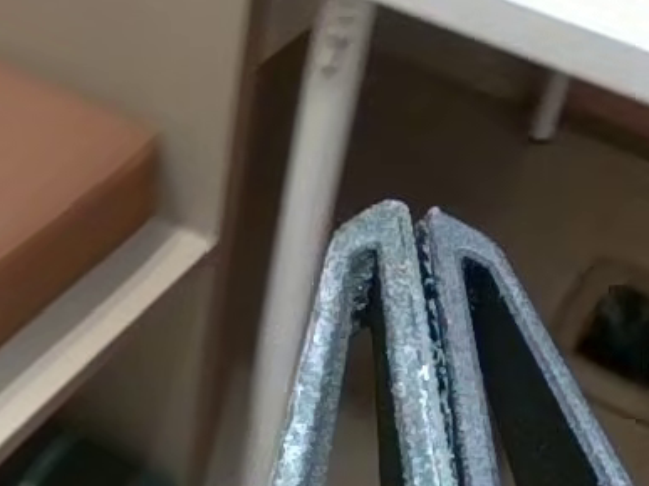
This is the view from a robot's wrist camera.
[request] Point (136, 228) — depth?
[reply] 896 mm.
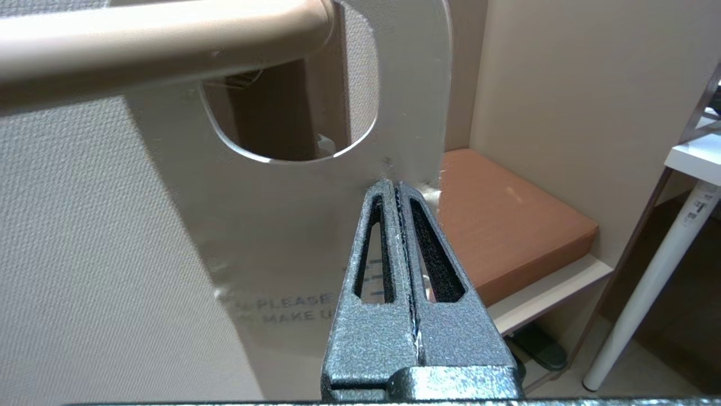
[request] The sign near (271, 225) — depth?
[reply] 124 mm.
